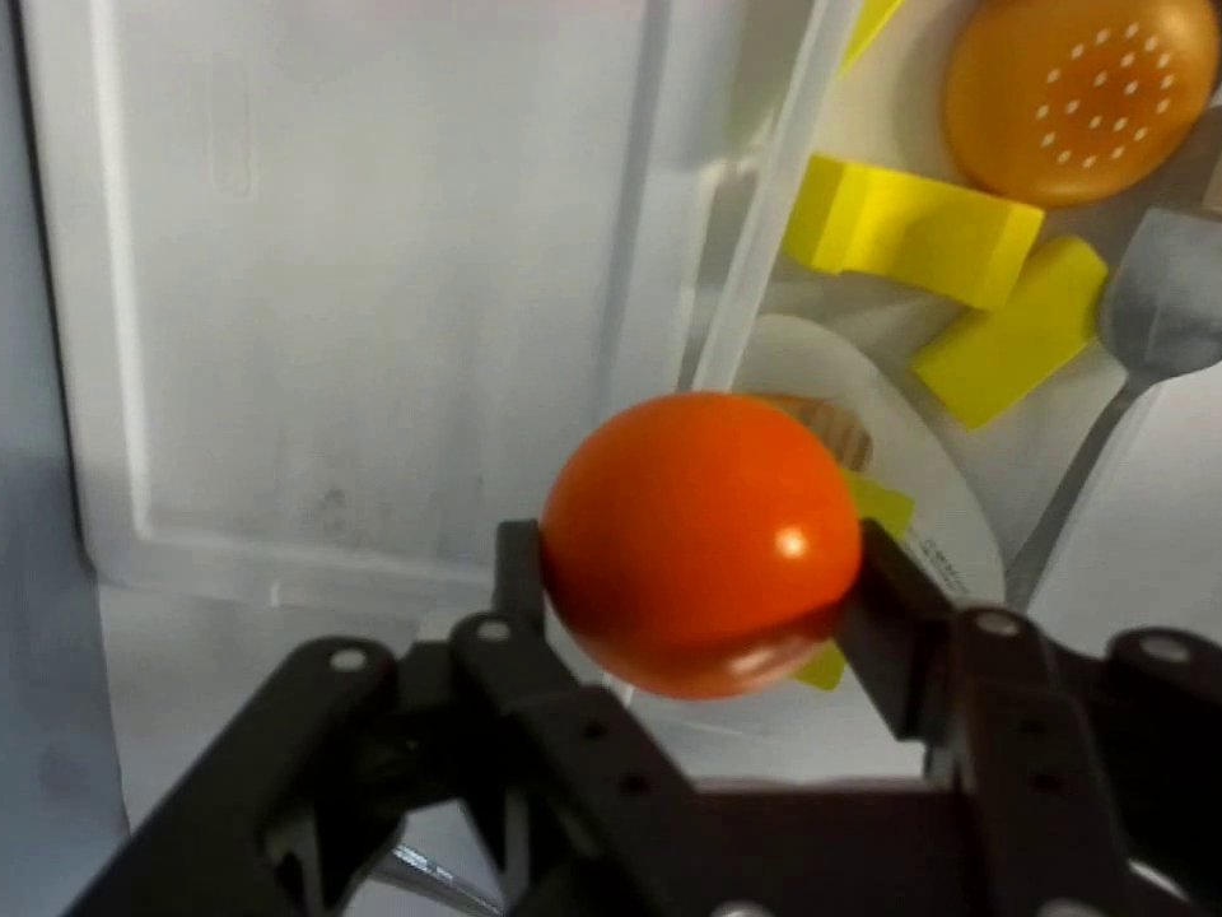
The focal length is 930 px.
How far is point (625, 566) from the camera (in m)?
0.143
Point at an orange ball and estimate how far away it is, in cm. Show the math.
Position in the image: (703, 541)
Endpoints: (543, 558), (861, 534)
Apparent span = sqrt((861 - 543)**2 + (558 - 534)**2) = 319 px
Actual span ~ 5.0 cm
Distance = focal length * actual span / apparent span = 930 * 5.0 / 319 = 14.6 cm
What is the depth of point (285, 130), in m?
0.293
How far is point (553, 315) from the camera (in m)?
0.307
